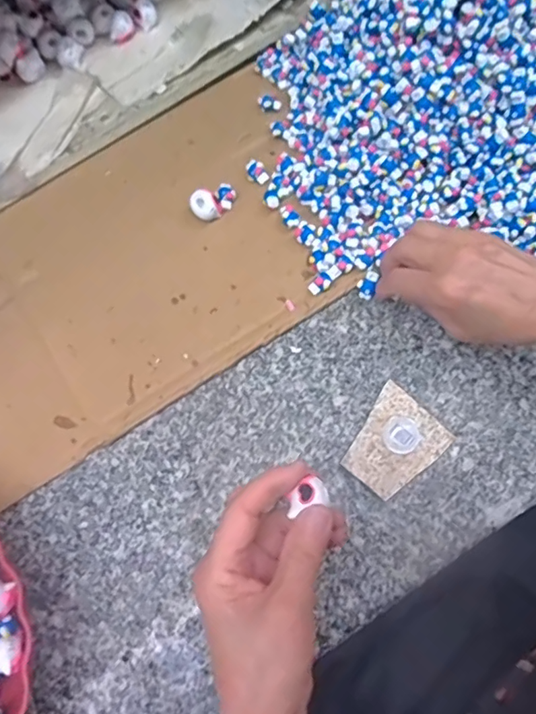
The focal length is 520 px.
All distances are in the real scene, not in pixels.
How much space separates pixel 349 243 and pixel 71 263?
0.23 m

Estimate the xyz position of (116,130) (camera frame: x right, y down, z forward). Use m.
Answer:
(-0.139, -0.207, 0.492)

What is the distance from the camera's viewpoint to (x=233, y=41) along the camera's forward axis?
0.51 m

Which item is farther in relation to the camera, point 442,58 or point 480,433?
point 442,58

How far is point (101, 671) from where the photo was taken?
331 millimetres

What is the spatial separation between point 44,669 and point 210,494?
15.8 cm

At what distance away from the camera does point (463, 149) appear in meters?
0.45

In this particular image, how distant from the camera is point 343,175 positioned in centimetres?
44.6

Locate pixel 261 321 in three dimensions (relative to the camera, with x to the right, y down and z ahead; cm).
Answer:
(-0.5, -2.8, 41.7)

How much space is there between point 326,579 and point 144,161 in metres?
0.39

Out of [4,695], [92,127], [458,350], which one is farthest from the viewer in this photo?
[92,127]

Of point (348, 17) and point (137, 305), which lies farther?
point (348, 17)

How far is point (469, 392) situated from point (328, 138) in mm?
243

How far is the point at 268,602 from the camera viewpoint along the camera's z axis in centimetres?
24.4

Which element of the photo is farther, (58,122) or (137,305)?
(58,122)

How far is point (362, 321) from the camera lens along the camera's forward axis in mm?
423

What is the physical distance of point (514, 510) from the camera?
359mm

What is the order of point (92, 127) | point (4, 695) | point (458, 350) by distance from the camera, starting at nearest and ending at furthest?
point (4, 695) < point (458, 350) < point (92, 127)

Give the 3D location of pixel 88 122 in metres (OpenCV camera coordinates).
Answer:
(-0.164, -0.213, 0.490)

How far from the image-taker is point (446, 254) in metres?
0.36

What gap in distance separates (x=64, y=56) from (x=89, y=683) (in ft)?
1.77

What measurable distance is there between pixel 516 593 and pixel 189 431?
0.30m

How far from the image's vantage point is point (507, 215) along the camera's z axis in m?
0.43
